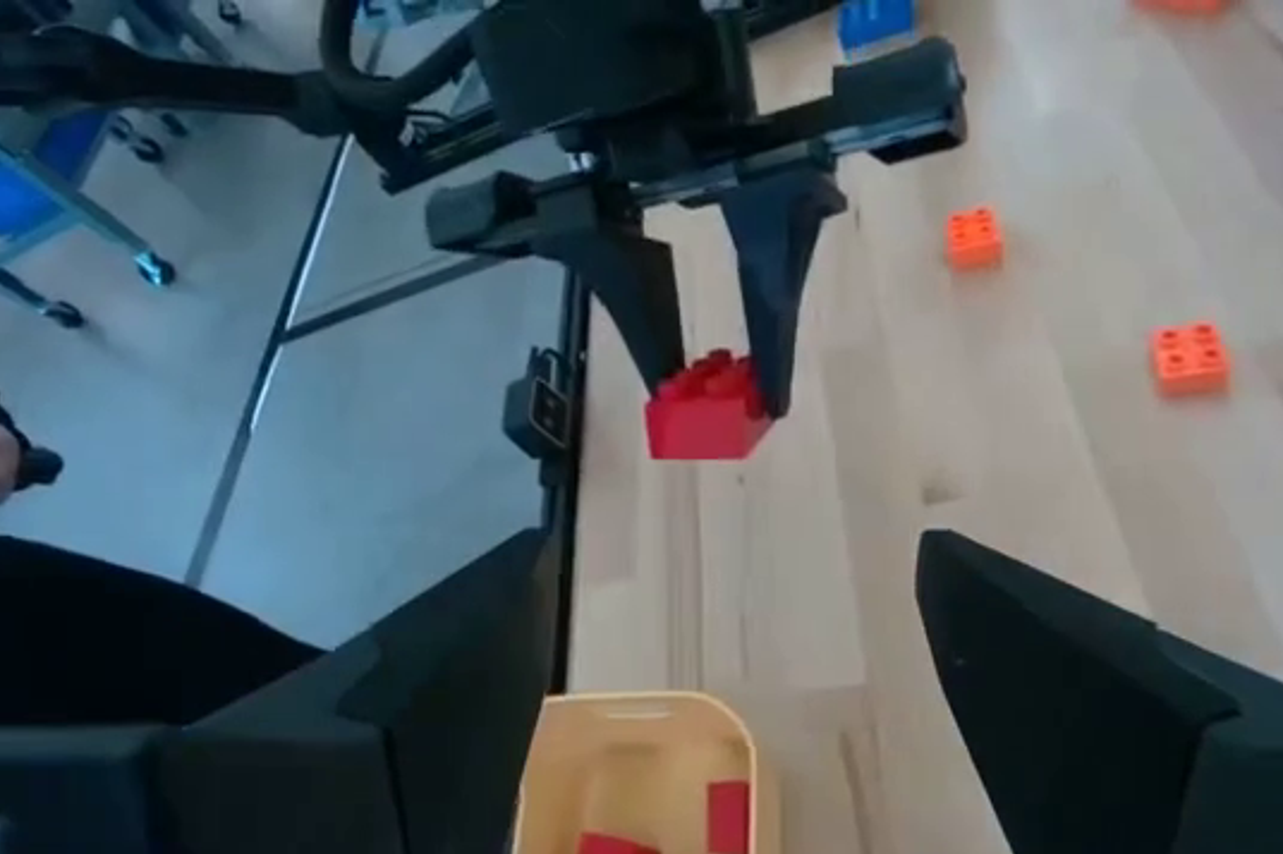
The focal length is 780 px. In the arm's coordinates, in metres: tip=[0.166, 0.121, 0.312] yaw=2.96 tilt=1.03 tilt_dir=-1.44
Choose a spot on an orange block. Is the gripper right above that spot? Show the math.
Orange block: at (1193, 367)
Where the gripper would land: (1028, 824)
Offset right in the picture ~ 0.134 m
Offset up in the picture ~ 0.211 m
Picture right, in the arm's axes = (cos(yaw), sin(yaw)) = (cos(2.96), sin(2.96)) = (-0.984, 0.181)
Picture up, in the arm's axes = (-sin(yaw), cos(yaw)) = (-0.181, -0.984)
Move = offset right * picture right + offset up * picture up = 0.134 * (-0.984, 0.181) + 0.211 * (-0.181, -0.984) = (-0.170, -0.183) m
New position = tip + move = (0.166, 0.121) + (-0.170, -0.183) = (-0.004, -0.062) m
Distance to move = sqrt((-0.170)**2 + (-0.183)**2) = 0.250 m
Lined up (within 0.02 m)? 0.250 >= 0.02, so no
